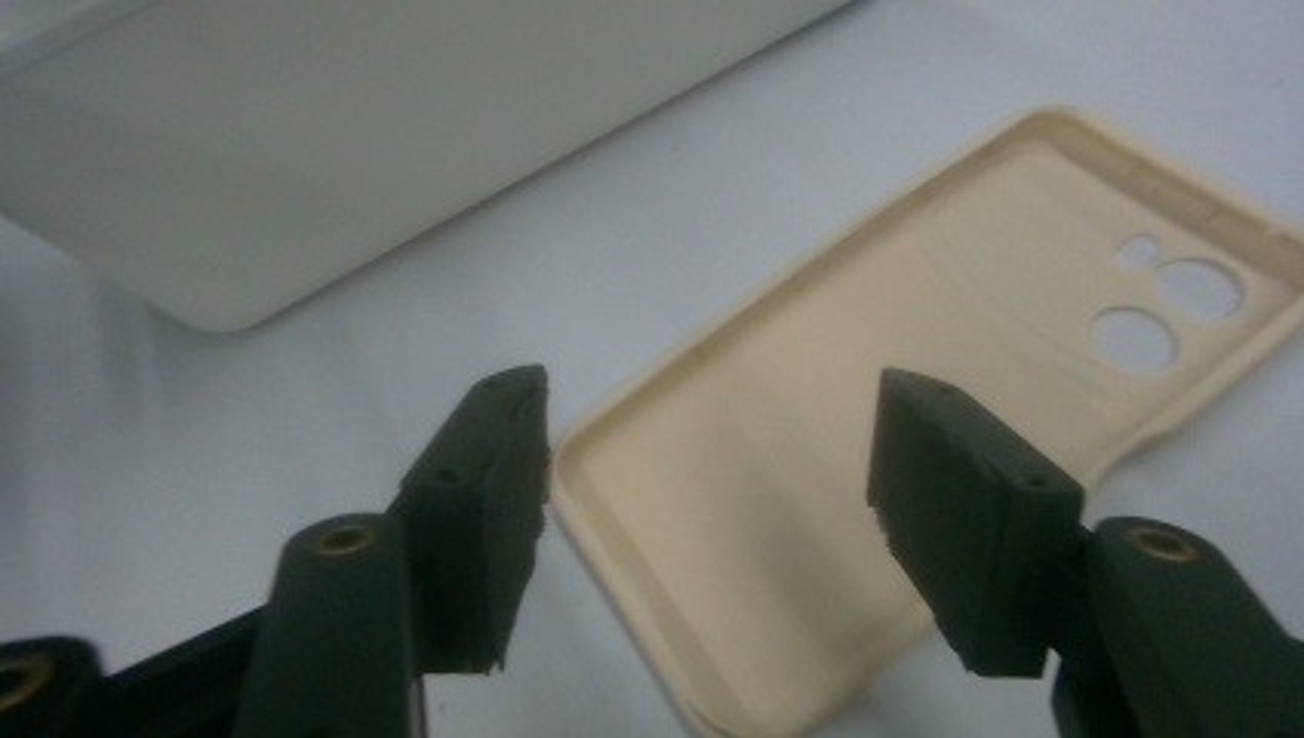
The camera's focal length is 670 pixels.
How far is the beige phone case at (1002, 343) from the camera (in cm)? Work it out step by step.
Physical size: about 17.7 cm
Edge pixels: (627, 626), (1210, 188)
Apparent size = sqrt((1210 - 627)^2 + (626 - 188)^2) = 729 px
Depth = focal length * physical size / apparent size = 670 * 17.7 / 729 = 16.3 cm
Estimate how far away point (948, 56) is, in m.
0.205
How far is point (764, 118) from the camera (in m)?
0.209
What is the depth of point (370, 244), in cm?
19.7
